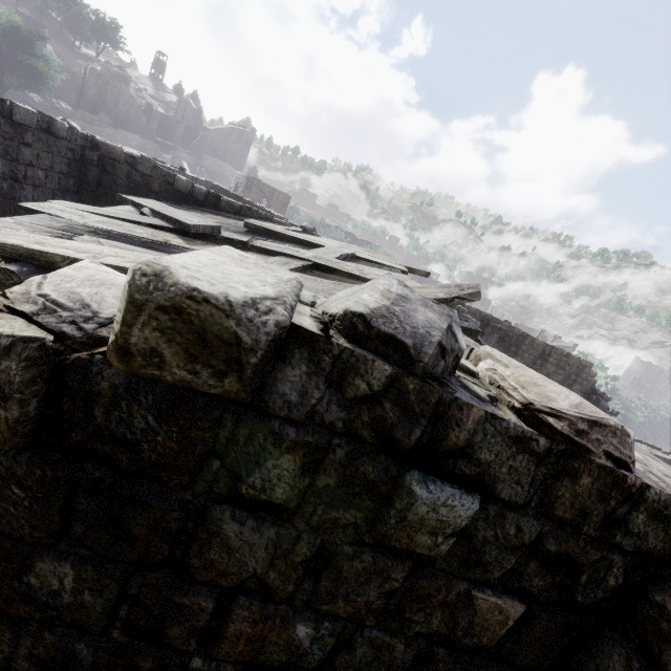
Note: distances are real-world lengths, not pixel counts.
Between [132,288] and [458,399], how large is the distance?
1099 millimetres

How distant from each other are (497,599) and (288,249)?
21.7 feet

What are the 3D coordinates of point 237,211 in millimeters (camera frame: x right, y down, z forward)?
(-2965, -3758, 10148)

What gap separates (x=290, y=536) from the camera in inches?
53.4

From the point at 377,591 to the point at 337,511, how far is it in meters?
0.50

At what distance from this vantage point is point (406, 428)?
122cm

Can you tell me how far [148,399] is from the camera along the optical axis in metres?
1.14

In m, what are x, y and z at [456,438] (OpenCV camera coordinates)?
(0.45, 0.39, 1.25)

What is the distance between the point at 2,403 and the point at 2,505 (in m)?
0.52

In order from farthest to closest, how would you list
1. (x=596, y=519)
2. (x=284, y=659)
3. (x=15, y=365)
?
1. (x=284, y=659)
2. (x=596, y=519)
3. (x=15, y=365)

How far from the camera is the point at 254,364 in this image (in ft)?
3.41

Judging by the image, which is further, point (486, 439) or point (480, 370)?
point (480, 370)

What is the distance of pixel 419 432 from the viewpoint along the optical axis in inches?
48.6

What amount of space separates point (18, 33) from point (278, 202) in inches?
1509

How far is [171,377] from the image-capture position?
3.40 ft

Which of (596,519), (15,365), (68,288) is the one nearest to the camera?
(15,365)

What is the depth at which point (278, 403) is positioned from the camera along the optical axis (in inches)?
45.8

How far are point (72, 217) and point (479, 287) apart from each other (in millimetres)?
7542

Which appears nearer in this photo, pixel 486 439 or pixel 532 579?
pixel 486 439

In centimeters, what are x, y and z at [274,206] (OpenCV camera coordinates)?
(-775, -1635, 4238)

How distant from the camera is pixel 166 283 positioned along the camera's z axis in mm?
922

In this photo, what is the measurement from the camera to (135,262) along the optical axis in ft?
14.3

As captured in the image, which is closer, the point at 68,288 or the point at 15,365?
the point at 15,365
